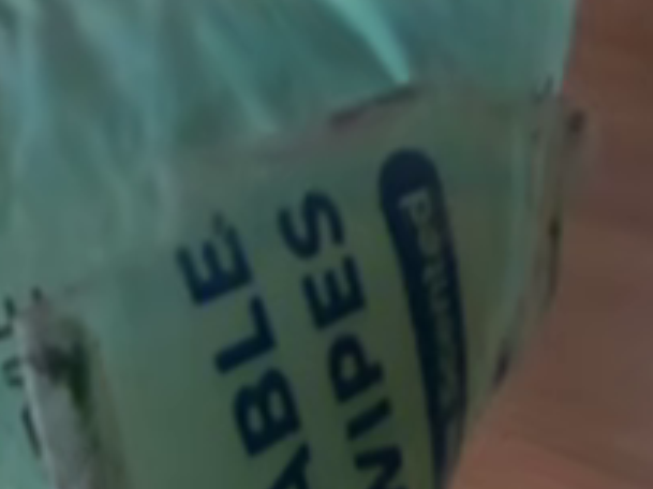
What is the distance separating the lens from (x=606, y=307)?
0.167 metres

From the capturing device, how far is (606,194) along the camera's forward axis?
0.157 m

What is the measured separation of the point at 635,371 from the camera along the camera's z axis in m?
0.172

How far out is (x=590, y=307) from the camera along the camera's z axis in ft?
0.550

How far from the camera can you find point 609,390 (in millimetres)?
175

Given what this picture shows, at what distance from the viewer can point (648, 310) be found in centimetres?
16.5
